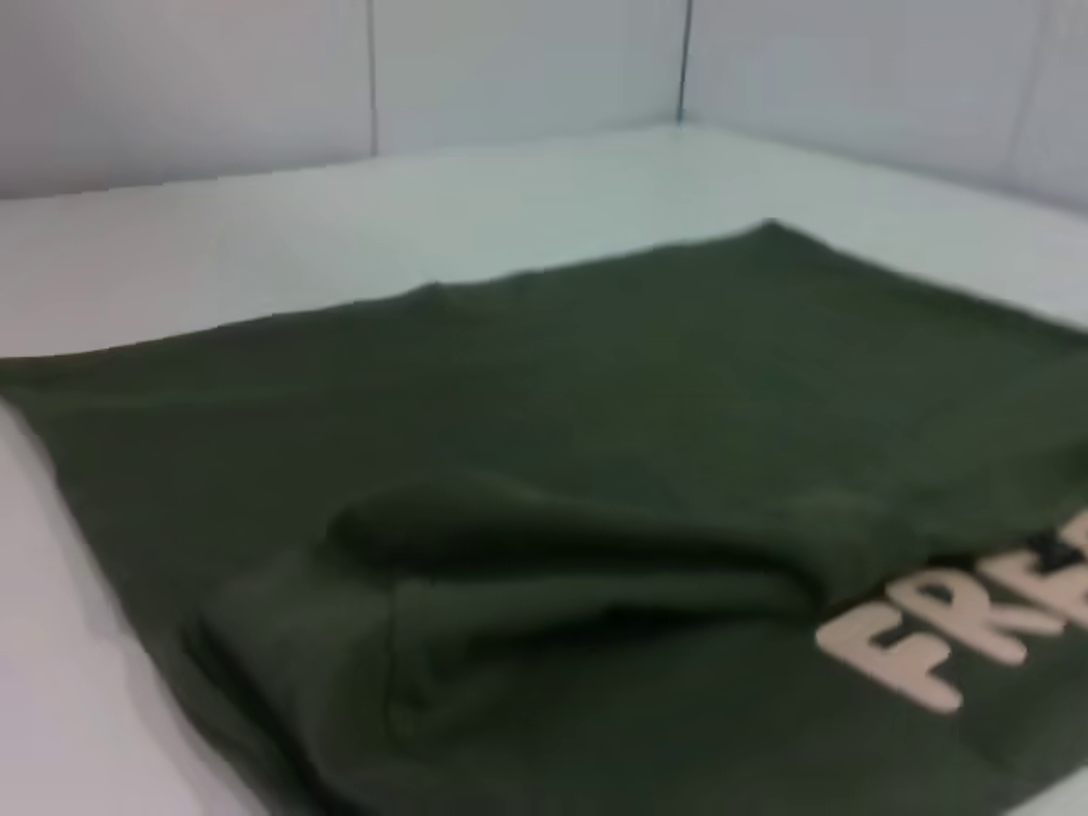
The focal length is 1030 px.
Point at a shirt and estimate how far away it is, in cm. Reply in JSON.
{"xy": [597, 390], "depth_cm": 48.8}
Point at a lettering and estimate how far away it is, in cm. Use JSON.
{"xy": [954, 628], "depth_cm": 33.0}
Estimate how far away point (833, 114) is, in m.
0.969
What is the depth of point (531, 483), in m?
0.407
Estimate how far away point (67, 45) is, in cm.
74.7
